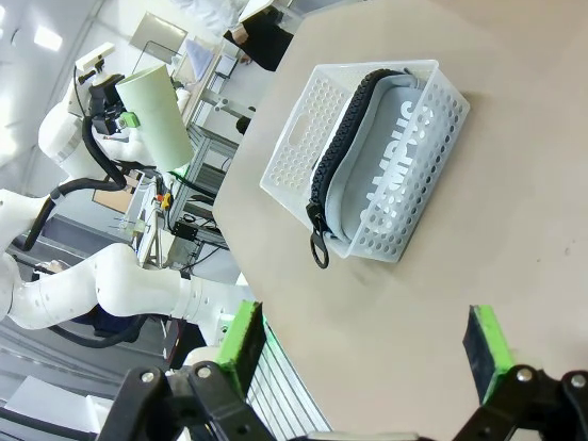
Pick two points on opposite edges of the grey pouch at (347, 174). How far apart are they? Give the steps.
Physical size ≈ 21.6 cm
Opposite edges: (312, 251), (396, 72)
Size in the image = √((396 − 312)² + (251 − 72)²) = 198 px
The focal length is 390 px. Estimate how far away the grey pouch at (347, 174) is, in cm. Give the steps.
Depth = focal length × physical size ÷ size in the image = 390 × 21.6 ÷ 198 = 42.5 cm
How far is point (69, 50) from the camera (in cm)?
332.5
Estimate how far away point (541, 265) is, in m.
0.278
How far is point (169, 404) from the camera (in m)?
0.089
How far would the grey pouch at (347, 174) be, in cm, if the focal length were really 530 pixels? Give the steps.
Depth = focal length × physical size ÷ size in the image = 530 × 21.6 ÷ 198 = 57.8 cm
